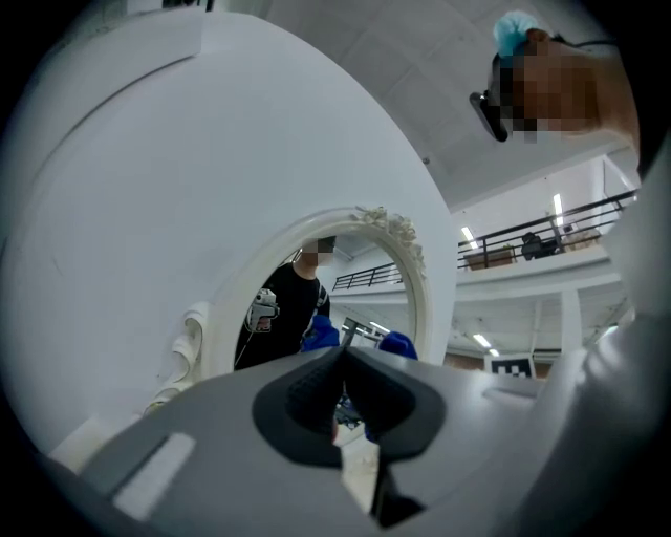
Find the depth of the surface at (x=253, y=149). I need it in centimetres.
28.2 centimetres
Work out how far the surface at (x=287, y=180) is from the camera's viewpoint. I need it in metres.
0.313 metres
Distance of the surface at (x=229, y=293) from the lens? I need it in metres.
0.219 metres
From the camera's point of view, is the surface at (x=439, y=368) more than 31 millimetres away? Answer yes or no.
yes
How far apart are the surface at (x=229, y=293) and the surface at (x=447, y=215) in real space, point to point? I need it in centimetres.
103.2 centimetres
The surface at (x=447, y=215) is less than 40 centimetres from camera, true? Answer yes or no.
no
